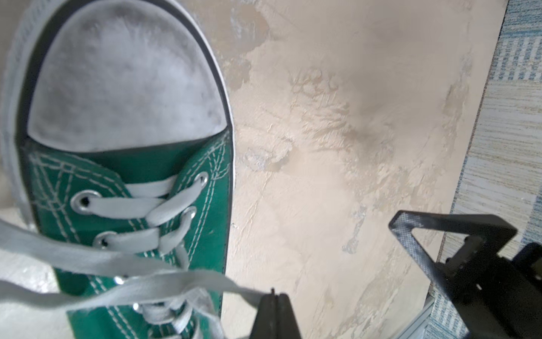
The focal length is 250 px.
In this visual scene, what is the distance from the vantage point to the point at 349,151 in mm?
242

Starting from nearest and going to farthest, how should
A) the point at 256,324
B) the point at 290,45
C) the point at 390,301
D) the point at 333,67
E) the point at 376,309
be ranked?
the point at 256,324, the point at 290,45, the point at 333,67, the point at 376,309, the point at 390,301

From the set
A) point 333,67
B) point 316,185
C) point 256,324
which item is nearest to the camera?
point 256,324

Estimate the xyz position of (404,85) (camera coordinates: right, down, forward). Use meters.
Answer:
(0.144, -0.085, 0.268)

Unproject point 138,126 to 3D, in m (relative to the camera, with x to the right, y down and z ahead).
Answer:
(-0.049, -0.015, 0.094)

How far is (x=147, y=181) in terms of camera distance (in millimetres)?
104

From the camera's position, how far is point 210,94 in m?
0.11

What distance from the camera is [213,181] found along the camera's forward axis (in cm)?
12.9

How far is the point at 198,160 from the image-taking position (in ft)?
0.37

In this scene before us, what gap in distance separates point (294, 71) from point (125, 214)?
0.14m

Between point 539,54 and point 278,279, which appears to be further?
point 539,54

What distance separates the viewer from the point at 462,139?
41.7 centimetres

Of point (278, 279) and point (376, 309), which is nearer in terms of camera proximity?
point (278, 279)

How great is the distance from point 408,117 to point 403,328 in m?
0.41

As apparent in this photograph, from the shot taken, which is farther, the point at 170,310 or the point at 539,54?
the point at 539,54

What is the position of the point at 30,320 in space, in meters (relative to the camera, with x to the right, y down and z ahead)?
(-0.117, 0.069, 0.127)

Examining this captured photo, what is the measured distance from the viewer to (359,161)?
25.6 centimetres

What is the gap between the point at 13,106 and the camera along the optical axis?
0.268 feet

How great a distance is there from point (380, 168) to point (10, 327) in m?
0.30

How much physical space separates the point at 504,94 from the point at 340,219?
429mm

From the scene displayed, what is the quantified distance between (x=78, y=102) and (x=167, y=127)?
0.093ft

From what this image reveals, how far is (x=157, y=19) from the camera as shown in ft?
0.29

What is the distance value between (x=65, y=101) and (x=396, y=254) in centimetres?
41.2
